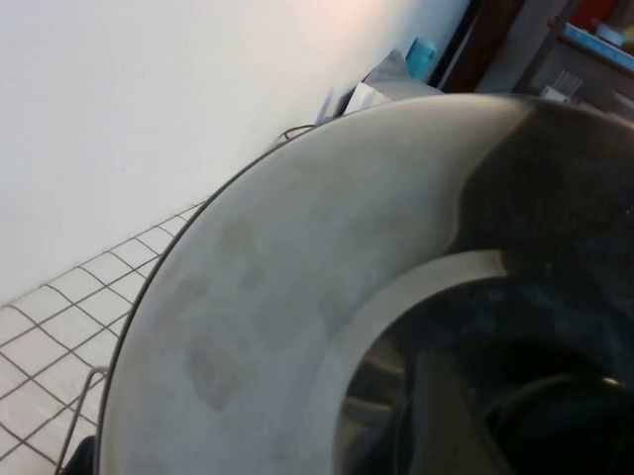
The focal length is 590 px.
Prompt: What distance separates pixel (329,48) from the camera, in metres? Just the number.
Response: 1.023

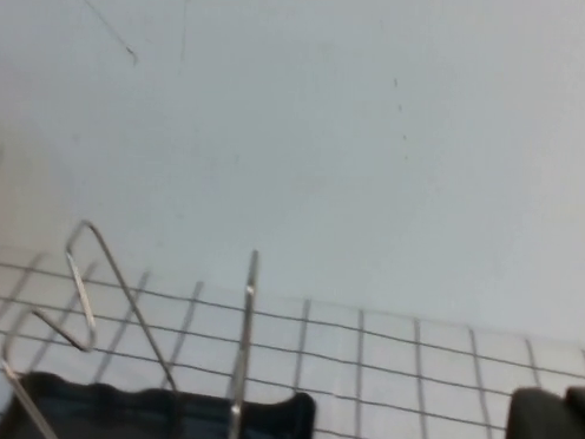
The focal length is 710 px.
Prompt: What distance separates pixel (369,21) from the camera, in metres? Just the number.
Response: 0.529

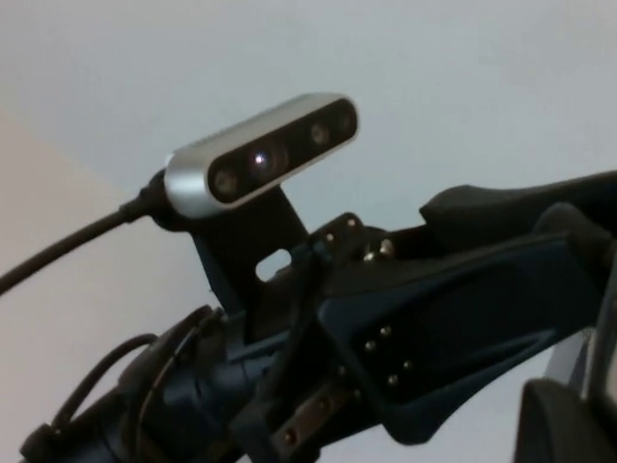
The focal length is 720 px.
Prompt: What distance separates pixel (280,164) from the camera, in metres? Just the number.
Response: 0.270

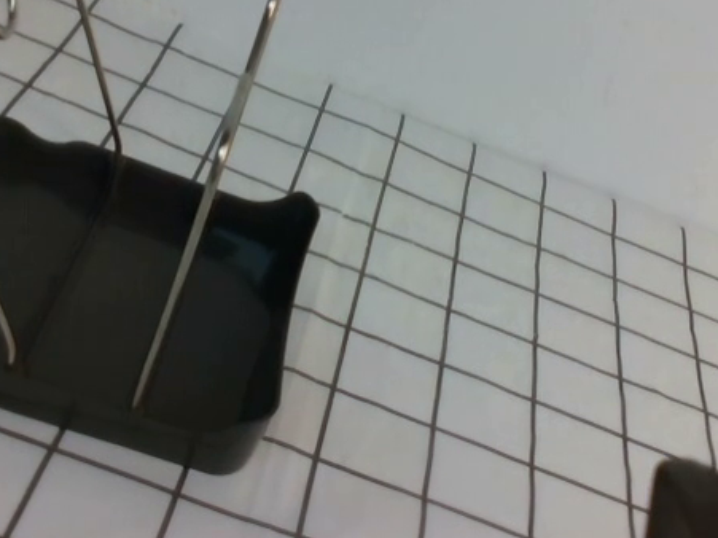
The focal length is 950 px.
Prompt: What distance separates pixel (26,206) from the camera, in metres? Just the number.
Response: 0.437

